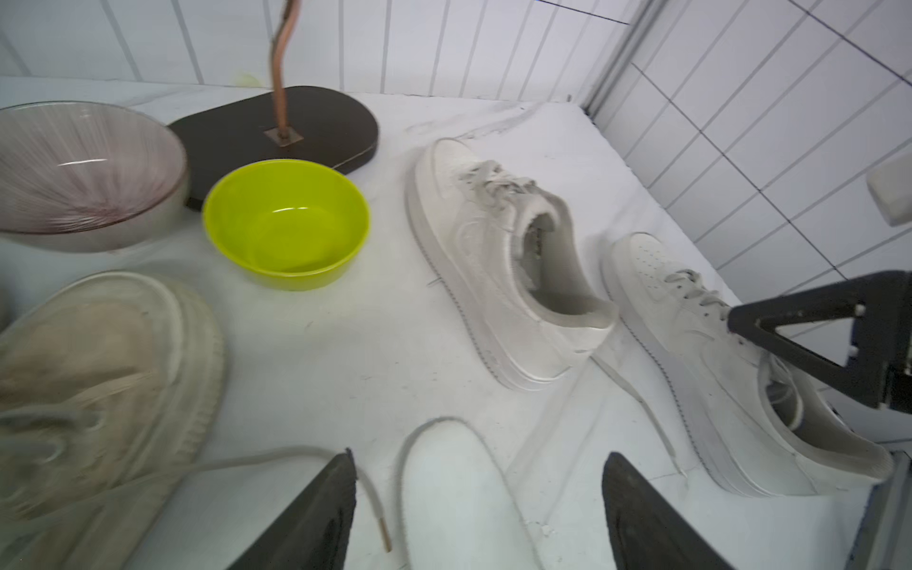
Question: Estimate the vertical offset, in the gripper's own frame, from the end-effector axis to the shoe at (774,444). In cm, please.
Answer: Down 13.7 cm

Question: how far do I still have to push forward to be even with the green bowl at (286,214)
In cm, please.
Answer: 21.7 cm

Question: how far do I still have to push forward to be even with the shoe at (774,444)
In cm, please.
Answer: 11.5 cm

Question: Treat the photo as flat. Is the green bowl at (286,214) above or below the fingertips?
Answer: Above

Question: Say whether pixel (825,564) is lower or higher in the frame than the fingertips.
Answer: Lower

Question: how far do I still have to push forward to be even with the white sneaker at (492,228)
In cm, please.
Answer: 18.1 cm

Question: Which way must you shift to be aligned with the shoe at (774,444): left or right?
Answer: Right

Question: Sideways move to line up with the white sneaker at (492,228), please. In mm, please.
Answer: Right 18 mm

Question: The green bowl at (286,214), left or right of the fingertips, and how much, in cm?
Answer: Left 16.2 cm

